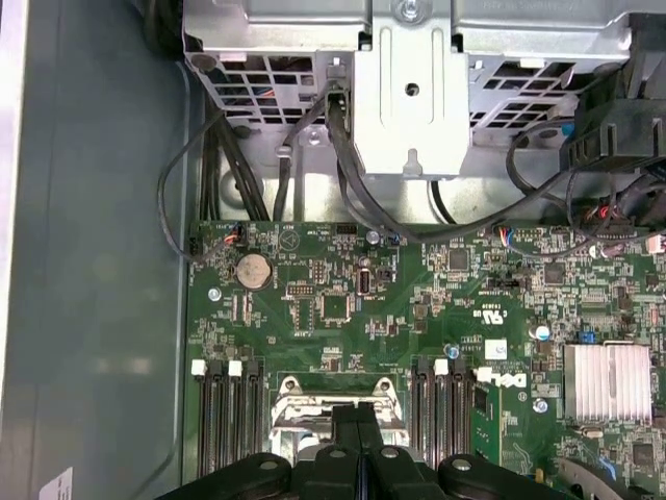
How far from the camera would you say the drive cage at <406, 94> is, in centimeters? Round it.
17 cm
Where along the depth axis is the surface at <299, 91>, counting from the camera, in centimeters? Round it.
21 cm
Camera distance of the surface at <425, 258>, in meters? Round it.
0.25 m
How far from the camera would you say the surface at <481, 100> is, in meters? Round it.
0.22 m
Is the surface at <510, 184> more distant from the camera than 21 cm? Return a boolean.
True
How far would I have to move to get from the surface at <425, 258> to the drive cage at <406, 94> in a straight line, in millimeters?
107 mm
